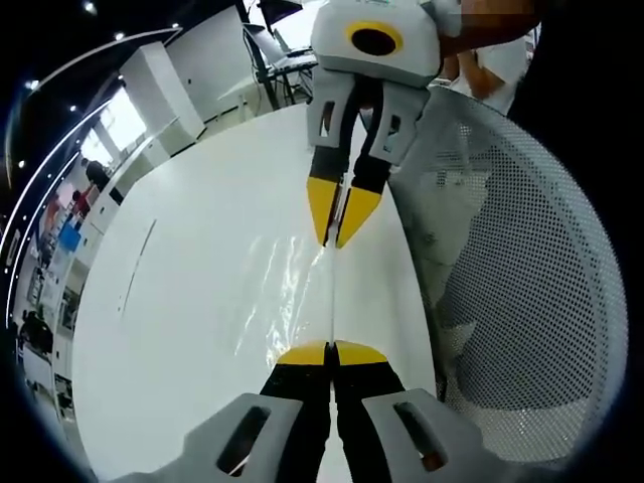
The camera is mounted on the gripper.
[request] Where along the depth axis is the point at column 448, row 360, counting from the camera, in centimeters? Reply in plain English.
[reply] Around 17.6 cm.
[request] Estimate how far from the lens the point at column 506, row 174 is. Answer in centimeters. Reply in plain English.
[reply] Estimated at 13.7 cm.
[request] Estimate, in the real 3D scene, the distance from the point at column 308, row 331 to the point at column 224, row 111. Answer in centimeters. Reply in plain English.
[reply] Straight line: 496.1 cm.
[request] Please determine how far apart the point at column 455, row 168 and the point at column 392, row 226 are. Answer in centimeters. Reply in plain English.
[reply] Around 11.0 cm.
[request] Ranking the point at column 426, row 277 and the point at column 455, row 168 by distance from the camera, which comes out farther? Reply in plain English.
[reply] The point at column 426, row 277.
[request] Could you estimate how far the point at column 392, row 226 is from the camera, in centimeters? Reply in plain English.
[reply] 26.7 cm or so.
